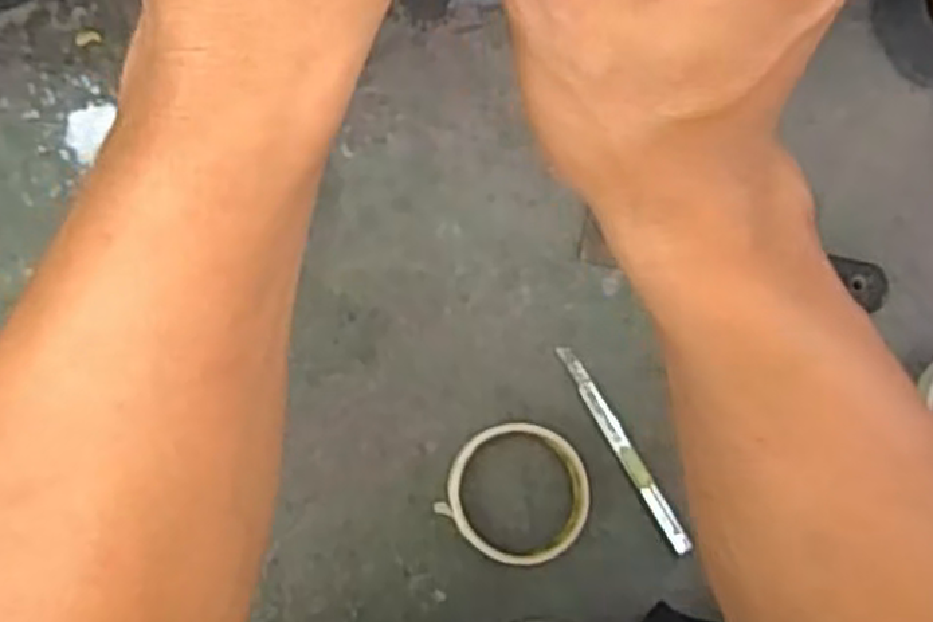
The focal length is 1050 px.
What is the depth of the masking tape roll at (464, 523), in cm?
63.7
